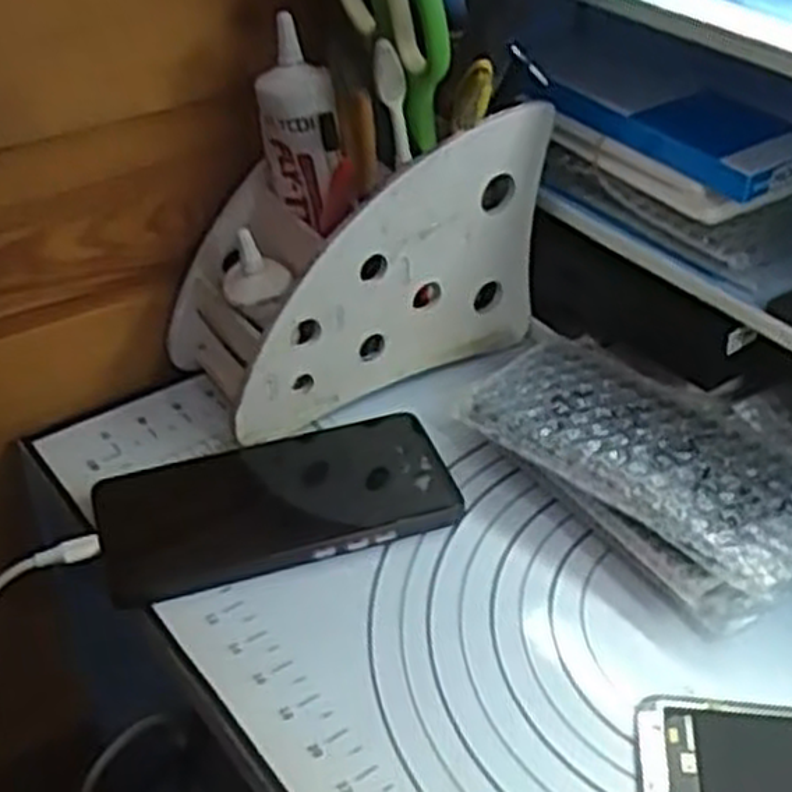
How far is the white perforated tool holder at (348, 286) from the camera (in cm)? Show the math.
Edge pixels: (171, 322), (532, 242)
Real size ≈ 19.3 cm
Apparent size = √((532 − 171)² + (322 − 242)²) = 370 px
Focal length ≈ 1060 px
Depth = focal length × real size ÷ apparent size = 1060 × 19.3 ÷ 370 = 55.3 cm
